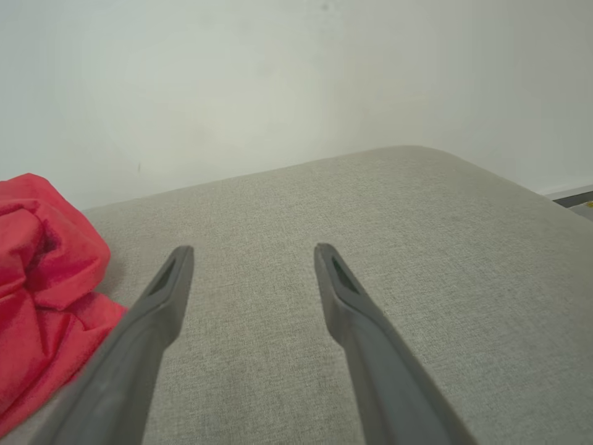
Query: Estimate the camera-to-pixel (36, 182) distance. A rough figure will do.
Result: approx. 10in
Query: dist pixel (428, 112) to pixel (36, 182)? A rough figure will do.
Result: approx. 26in
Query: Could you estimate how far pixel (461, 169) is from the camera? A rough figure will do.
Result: approx. 16in
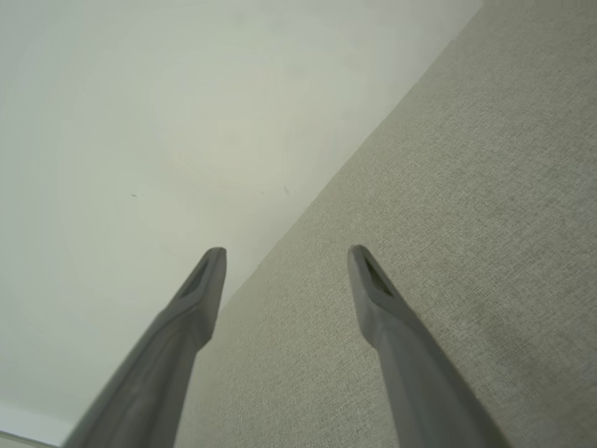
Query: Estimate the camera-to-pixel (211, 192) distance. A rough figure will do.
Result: approx. 25in
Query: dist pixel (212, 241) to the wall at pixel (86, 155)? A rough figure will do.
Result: approx. 11in
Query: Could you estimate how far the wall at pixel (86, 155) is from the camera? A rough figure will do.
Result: approx. 23in
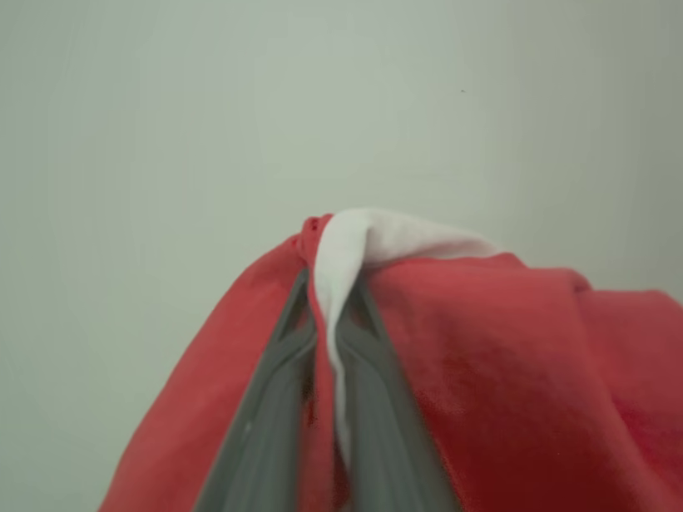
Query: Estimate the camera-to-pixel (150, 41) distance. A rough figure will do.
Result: approx. 16in
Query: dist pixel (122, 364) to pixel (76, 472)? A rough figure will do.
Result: approx. 4in
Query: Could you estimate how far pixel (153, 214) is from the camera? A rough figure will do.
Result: approx. 16in
